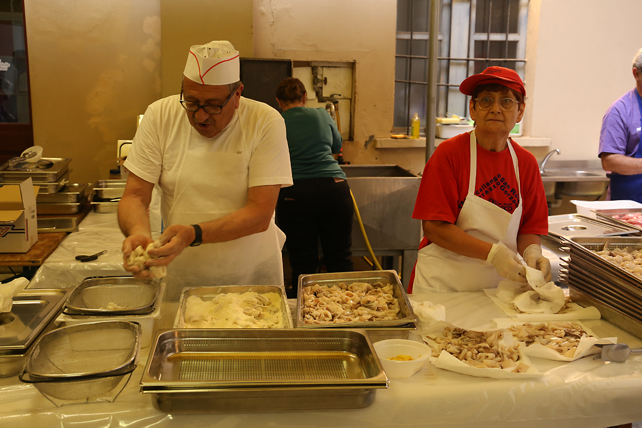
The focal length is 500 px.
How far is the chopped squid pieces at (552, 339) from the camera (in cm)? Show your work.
Endpoints: (511, 325), (578, 344)
Physical size: about 24.1 cm
Size in pixels = sqrt((578 - 511)^2 + (344 - 325)^2) = 70 px
Depth = focal length * physical size / size in pixels = 500 * 24.1 / 70 = 172.1 cm
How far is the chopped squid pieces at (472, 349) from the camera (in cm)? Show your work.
Endpoints: (427, 340), (521, 353)
Physical size: about 30.2 cm
Size in pixels = sqrt((521 - 427)^2 + (353 - 340)^2) = 95 px
Depth = focal length * physical size / size in pixels = 500 * 30.2 / 95 = 158.9 cm
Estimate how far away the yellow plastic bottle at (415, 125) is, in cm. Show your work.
Endpoints: (415, 112), (414, 138)
Physical size: about 28.3 cm
Size in pixels = sqrt((415 - 414)^2 + (138 - 112)^2) = 26 px
Depth = focal length * physical size / size in pixels = 500 * 28.3 / 26 = 544.2 cm
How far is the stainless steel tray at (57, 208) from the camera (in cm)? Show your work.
Endpoints: (36, 206), (84, 206)
Physical size: about 33.4 cm
Size in pixels = 84 - 36 = 48 px
Depth = focal length * physical size / size in pixels = 500 * 33.4 / 48 = 347.9 cm
